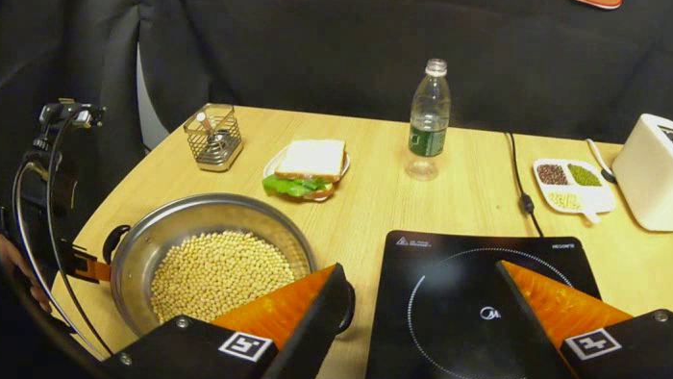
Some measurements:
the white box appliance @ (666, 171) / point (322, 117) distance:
72cm
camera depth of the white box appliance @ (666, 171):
27cm
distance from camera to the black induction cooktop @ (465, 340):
26cm
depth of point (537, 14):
42cm
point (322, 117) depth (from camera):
72cm
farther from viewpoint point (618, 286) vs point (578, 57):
point (578, 57)
